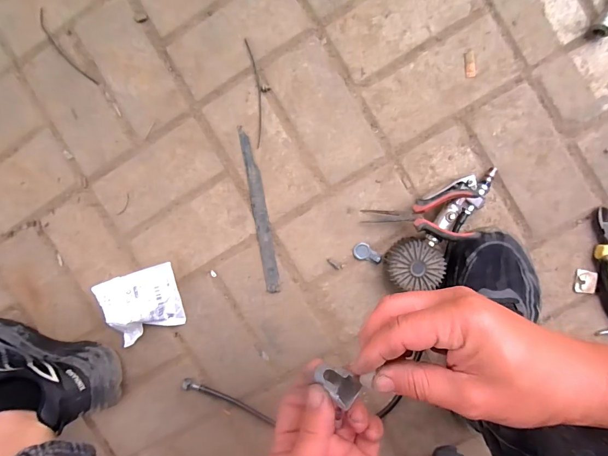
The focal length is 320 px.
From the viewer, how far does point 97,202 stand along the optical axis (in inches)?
18.79

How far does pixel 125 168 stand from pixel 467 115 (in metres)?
0.484

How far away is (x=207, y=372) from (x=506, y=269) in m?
0.435

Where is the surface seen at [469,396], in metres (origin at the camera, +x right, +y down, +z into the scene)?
(0.092, 0.093, 0.177)

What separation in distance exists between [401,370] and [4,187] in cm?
61.0

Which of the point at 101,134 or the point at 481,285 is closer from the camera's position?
the point at 481,285

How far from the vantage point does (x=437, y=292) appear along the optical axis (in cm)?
20.6

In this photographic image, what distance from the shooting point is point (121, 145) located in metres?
0.463

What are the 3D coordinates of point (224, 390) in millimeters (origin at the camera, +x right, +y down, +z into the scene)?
(-119, 245, 482)

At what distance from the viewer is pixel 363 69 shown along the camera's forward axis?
0.428 m

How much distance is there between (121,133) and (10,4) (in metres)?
0.247

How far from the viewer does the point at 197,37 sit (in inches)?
17.56

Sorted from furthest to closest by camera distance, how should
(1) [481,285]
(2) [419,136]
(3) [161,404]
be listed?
(3) [161,404], (2) [419,136], (1) [481,285]

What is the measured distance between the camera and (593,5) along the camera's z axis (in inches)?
15.57

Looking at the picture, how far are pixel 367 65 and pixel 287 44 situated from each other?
4.46 inches

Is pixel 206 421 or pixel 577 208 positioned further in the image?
pixel 206 421

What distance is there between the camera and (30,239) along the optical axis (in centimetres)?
49.0

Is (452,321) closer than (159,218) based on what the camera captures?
Yes

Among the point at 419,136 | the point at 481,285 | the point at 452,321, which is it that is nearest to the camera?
the point at 452,321

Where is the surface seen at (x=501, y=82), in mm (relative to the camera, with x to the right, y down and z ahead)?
(258, -190, 417)

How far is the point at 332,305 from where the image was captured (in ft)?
1.486

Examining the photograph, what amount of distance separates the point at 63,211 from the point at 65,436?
13.01 inches

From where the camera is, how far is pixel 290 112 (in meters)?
0.441
